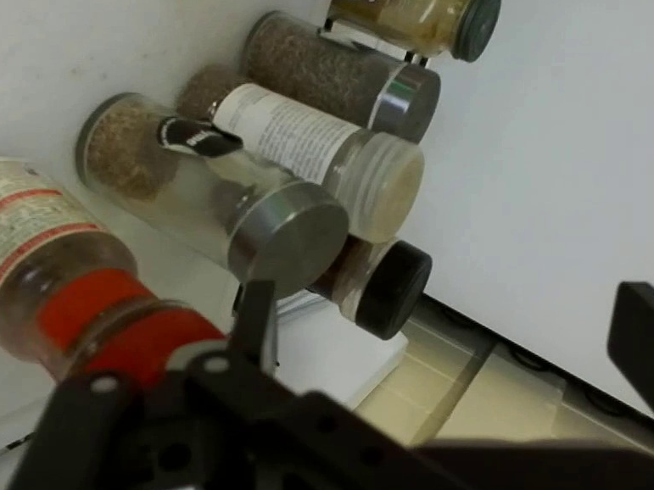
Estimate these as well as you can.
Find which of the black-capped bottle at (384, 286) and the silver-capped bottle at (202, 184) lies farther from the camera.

the black-capped bottle

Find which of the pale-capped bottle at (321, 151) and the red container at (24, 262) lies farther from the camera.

the pale-capped bottle

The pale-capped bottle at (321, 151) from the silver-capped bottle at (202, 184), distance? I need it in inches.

~2.2 inches

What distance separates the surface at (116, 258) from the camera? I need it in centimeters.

~17.8 centimeters

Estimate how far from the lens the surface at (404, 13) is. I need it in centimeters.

~36.2 centimeters

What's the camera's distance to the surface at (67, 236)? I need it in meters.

~0.177 meters

